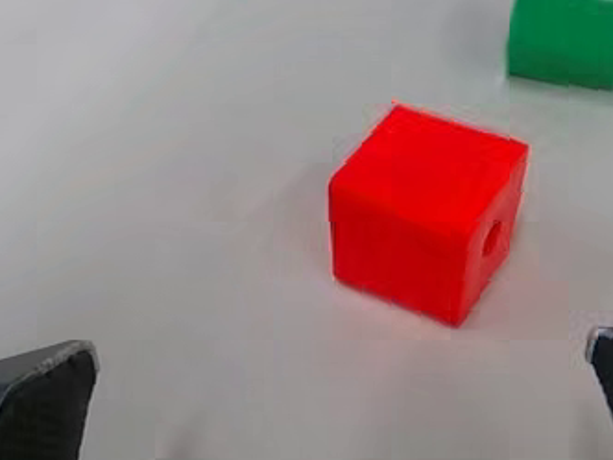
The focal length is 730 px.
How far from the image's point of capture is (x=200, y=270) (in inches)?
6.45

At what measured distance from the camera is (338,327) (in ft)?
0.489

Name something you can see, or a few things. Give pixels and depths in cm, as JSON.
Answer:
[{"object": "green block", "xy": [578, 15], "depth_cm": 19.0}, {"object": "red block", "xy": [429, 211], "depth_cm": 13.6}]

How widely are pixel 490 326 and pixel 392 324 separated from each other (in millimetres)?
19

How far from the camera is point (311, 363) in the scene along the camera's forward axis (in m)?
0.143

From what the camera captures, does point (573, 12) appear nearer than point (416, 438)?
No

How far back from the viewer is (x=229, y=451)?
0.129 m

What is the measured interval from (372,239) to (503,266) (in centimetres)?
3.3

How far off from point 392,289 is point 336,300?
1.3 centimetres

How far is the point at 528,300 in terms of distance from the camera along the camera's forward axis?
0.150 m

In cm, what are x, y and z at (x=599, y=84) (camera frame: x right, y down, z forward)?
(7.7, -3.8, 19.8)

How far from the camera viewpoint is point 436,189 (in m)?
0.140

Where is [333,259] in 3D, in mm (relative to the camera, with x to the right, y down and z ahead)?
(5, 7, 155)

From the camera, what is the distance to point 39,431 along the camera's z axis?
77 mm

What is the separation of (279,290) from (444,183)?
0.042 meters

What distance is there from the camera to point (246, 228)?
17.3cm
